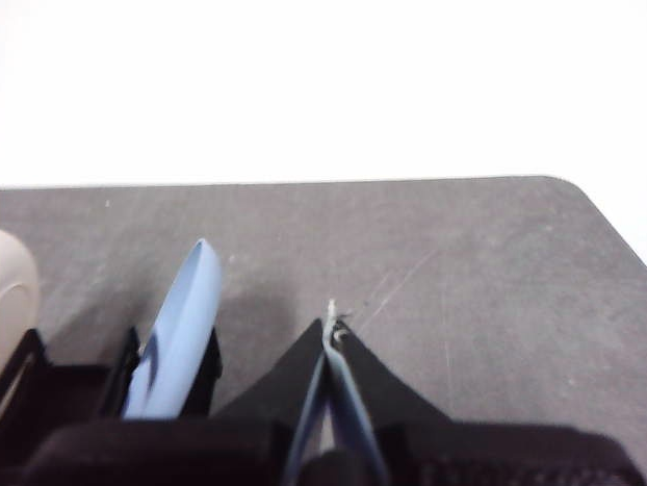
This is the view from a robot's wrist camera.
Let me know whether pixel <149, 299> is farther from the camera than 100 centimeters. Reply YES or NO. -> NO
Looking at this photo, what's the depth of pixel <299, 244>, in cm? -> About 64.8 centimeters
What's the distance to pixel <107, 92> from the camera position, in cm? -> About 68.2 centimeters
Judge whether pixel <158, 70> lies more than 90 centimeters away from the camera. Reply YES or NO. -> NO
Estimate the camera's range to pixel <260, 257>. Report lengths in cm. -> About 62.7 centimeters
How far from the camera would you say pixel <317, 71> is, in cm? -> About 67.4 centimeters
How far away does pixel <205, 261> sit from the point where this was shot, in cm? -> About 34.6 centimeters
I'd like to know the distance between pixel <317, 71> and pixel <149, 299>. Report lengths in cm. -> About 38.8 centimeters
